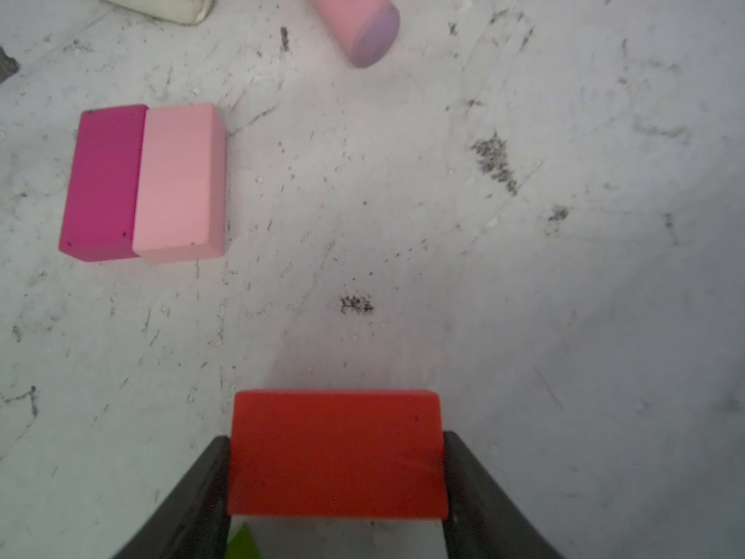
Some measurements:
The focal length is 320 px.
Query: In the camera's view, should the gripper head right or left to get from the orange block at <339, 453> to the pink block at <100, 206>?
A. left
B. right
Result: A. left
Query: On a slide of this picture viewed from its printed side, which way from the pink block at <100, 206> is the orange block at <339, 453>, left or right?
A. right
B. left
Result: A. right
